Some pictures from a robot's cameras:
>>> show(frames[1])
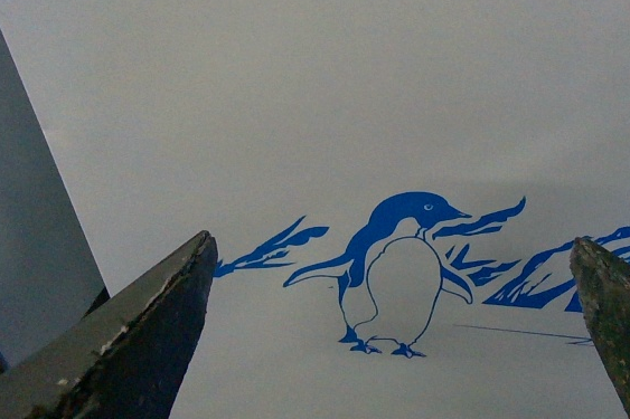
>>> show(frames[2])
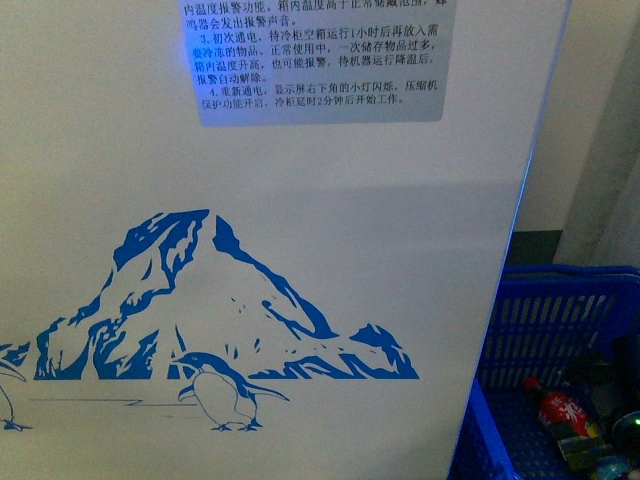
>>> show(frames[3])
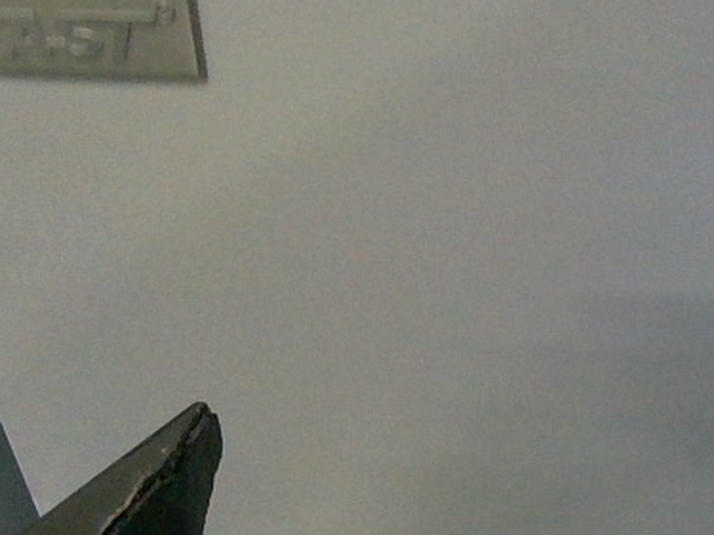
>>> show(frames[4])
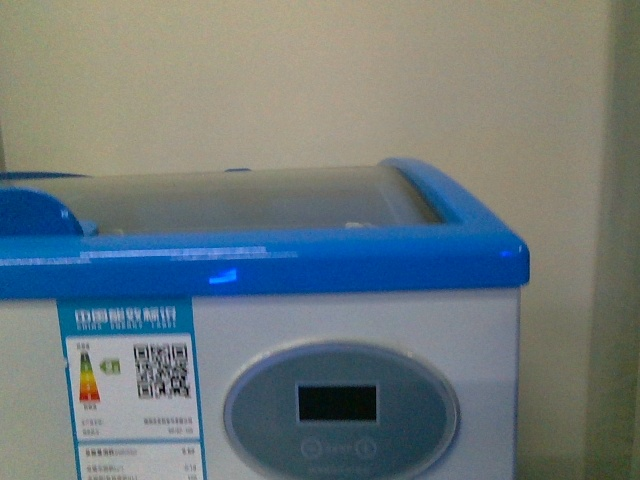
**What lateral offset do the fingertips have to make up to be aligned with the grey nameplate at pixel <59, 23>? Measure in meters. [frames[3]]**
left: 0.11 m

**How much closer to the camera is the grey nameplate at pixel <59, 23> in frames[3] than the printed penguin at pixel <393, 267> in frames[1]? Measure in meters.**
0.05 m

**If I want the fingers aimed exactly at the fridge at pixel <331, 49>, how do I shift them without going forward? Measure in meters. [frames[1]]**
left: 0.02 m, then up: 0.01 m

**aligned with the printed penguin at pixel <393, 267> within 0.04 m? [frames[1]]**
no

